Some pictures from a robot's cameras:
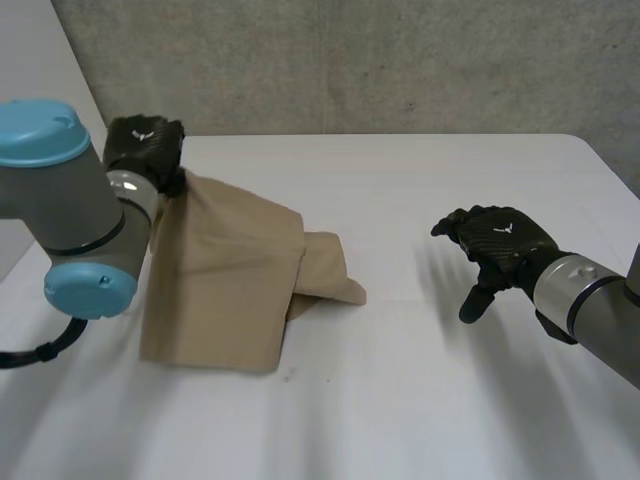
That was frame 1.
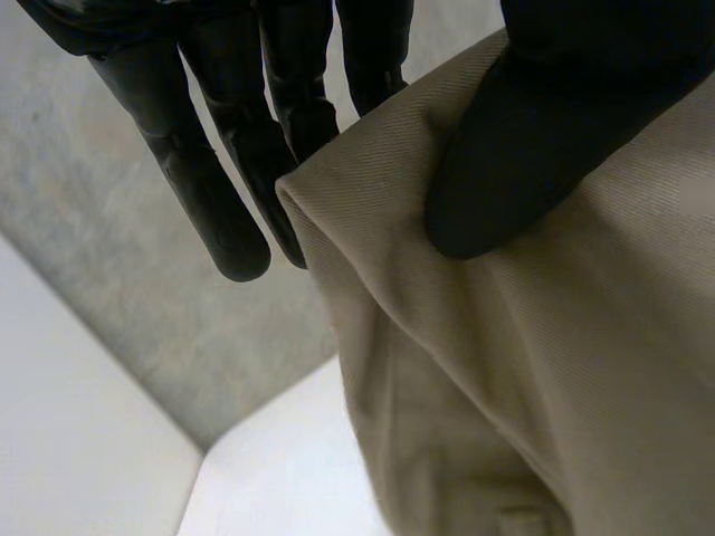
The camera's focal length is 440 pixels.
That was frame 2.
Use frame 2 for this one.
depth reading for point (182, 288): 576 millimetres
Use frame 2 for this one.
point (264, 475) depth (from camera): 463 millimetres
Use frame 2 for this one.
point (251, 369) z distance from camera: 612 millimetres
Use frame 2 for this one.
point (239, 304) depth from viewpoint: 590 millimetres
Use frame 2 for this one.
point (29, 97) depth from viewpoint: 504 millimetres
